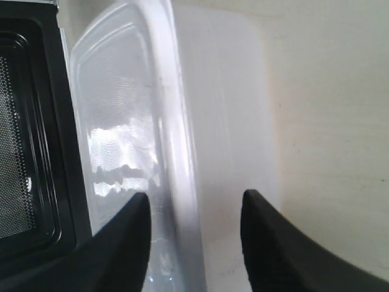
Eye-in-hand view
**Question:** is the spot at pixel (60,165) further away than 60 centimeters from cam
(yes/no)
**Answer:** No

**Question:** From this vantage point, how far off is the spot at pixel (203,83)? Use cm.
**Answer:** Around 18.5 centimeters.

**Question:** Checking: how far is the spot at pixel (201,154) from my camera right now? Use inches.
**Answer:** I'd estimate 7.8 inches.

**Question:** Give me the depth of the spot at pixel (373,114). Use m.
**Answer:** Roughly 0.109 meters.

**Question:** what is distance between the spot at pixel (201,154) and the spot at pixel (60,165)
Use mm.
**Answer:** About 260 millimeters apart.

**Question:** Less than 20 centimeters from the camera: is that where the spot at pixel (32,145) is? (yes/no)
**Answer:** No

